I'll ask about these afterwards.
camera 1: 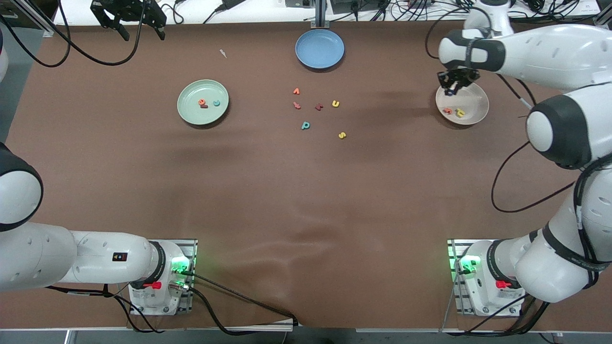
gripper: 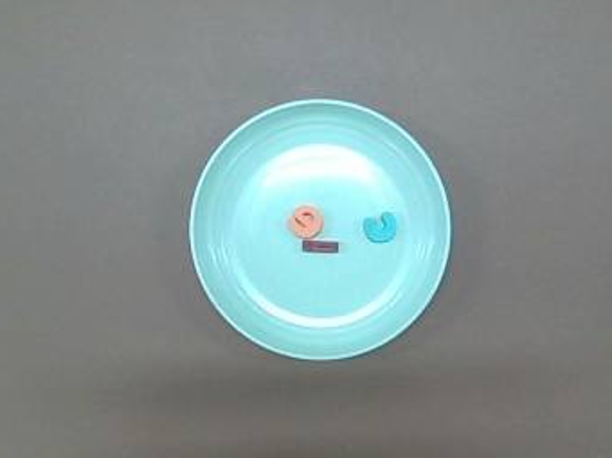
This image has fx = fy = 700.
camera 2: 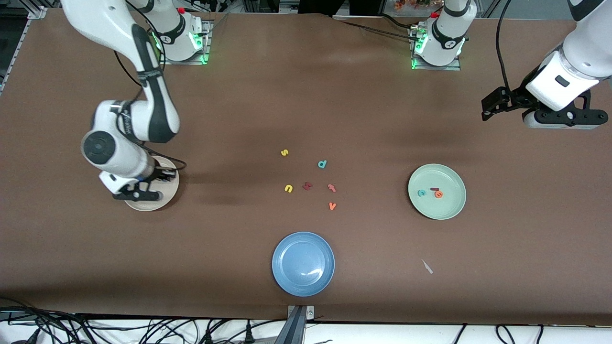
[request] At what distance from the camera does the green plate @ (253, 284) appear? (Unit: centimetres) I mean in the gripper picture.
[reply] approx. 55.0 cm
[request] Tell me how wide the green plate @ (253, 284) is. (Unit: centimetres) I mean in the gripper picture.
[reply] approx. 19.8 cm
